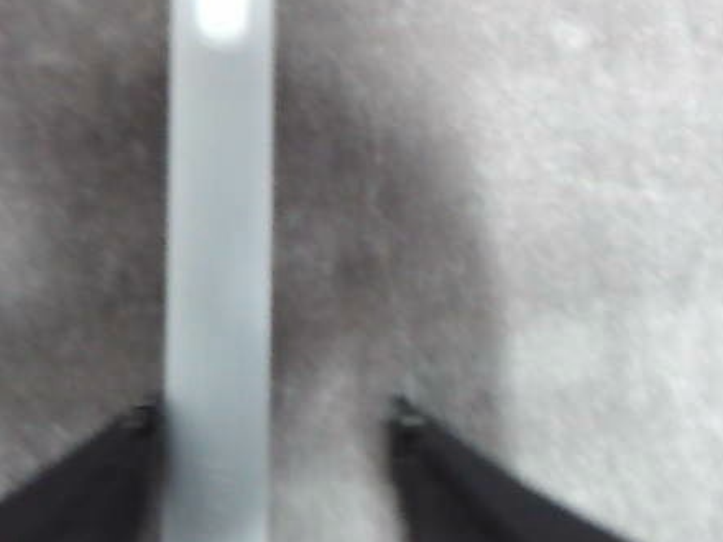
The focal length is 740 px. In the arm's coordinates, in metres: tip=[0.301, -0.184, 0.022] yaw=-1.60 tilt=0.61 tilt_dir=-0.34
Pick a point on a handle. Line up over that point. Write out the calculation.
Handle: at (221, 288)
Where the gripper would land: (273, 422)
Gap right in the image: about -0.012 m
Gap up in the image: about 0.022 m
Image right, in the arm's axes = (cos(yaw), sin(yaw)) = (cos(-1.60), sin(-1.60)) = (-0.029, -1.000)
Image up, in the arm's axes = (-sin(yaw), cos(yaw)) = (1.000, -0.029)
Move = gap right * image right + gap up * image up = -0.012 * (-0.029, -1.000) + 0.022 * (1.000, -0.029) = (0.022, 0.011) m
Target = tip + move = (0.301, -0.184) + (0.022, 0.011) = (0.323, -0.173) m
Distance to move = sqrt(0.022^2 + 0.011^2) = 0.025 m
Already lined up (within 0.02 m)? 0.025 >= 0.02, so no
